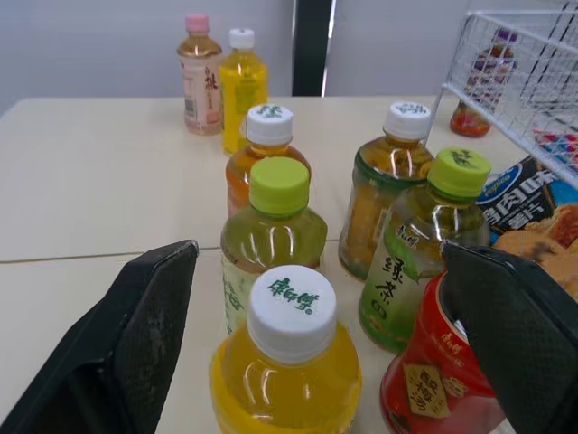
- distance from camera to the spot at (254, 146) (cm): 23.8
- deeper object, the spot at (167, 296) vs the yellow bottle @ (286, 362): yellow bottle @ (286, 362)
